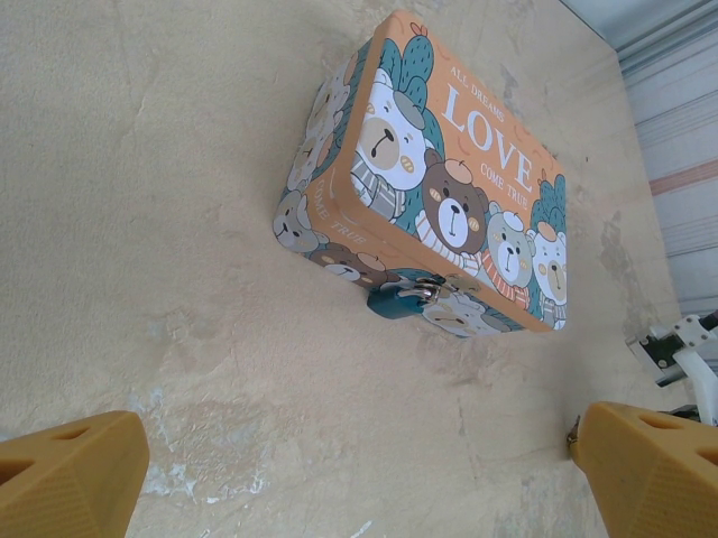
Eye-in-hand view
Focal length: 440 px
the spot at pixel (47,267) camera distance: 170 mm
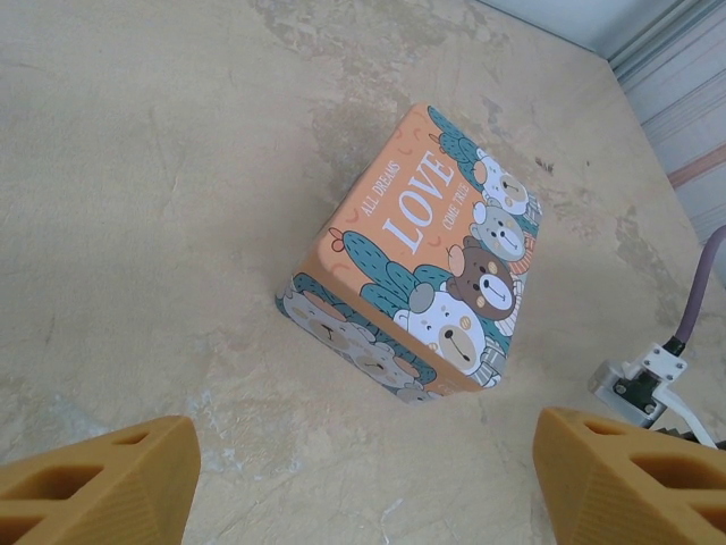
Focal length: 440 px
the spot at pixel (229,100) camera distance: 331 mm
